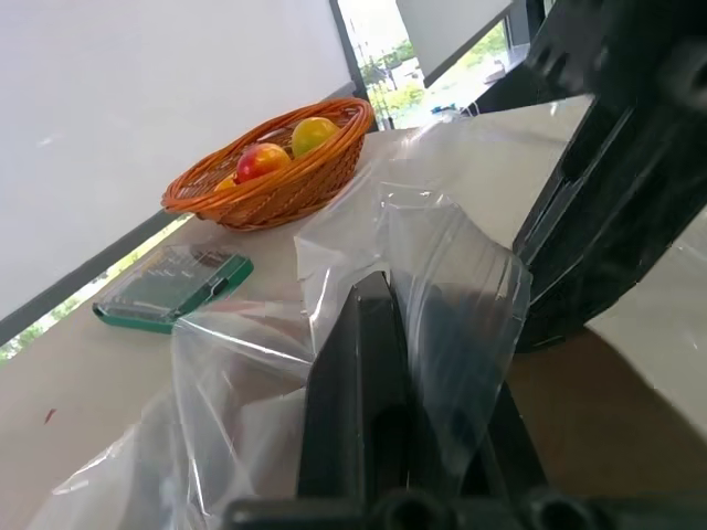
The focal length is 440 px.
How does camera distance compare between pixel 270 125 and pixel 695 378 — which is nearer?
pixel 695 378

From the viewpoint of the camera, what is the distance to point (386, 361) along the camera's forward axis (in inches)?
2.56

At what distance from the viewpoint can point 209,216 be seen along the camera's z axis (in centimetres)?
46.0

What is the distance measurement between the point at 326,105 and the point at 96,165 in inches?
14.18

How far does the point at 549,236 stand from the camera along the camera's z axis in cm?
9.6

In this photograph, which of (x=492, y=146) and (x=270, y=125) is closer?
(x=492, y=146)

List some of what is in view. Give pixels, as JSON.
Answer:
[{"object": "clear plastic bag", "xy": [442, 276]}]

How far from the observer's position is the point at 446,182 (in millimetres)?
394

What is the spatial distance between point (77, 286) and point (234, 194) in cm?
39.3

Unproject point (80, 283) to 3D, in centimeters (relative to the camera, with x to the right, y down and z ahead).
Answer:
(-41.0, 2.7, 65.2)

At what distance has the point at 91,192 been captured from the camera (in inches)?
25.53

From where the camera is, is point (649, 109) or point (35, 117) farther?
point (35, 117)

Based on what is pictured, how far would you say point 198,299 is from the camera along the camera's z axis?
1.216ft

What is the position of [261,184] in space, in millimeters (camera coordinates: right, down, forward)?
(-84, -75, 406)

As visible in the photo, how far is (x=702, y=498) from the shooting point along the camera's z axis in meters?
0.119

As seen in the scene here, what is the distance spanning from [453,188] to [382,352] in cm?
33.6

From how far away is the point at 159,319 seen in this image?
36.6 cm

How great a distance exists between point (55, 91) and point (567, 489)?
2.425 ft
